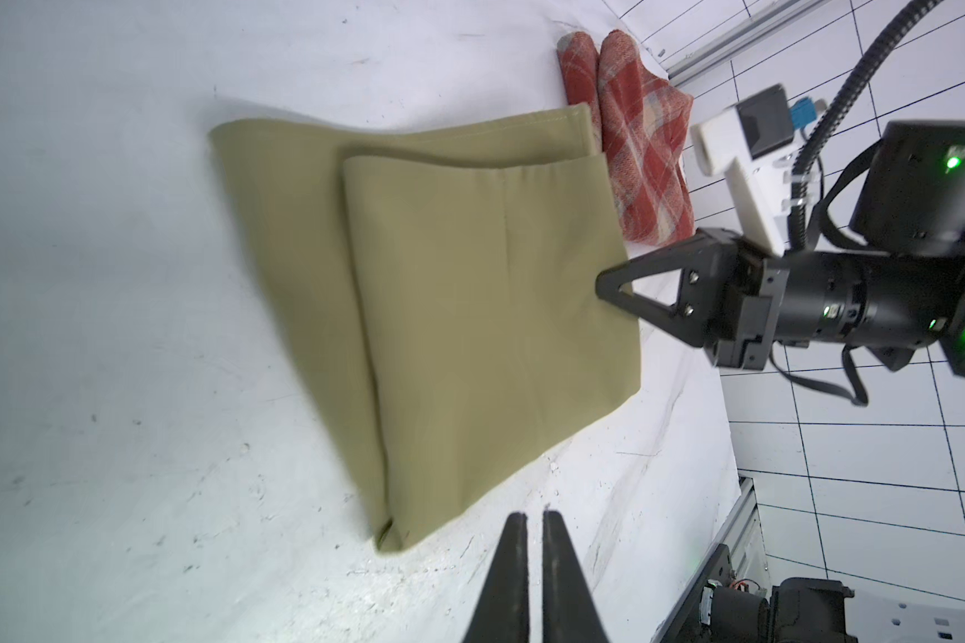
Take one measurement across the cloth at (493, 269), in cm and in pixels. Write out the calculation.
Physical size ≈ 20.7 cm
Opposite edges: (288, 345), (616, 225)
Apparent size = √((616 - 288)² + (345 - 225)²) = 349 px
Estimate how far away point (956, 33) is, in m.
0.495
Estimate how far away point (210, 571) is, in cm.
14.5
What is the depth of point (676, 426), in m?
0.495
